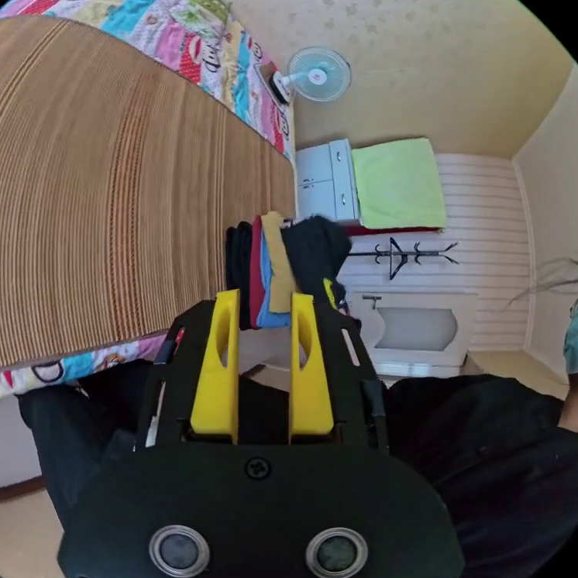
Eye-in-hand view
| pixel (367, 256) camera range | 216.3 cm |
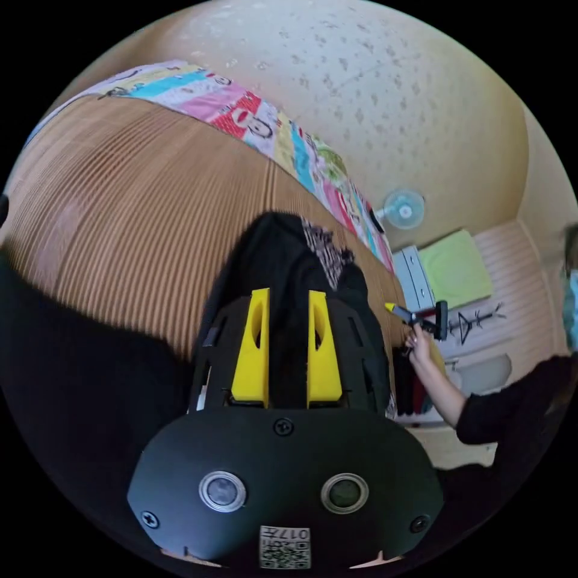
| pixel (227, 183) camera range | 26.7 cm |
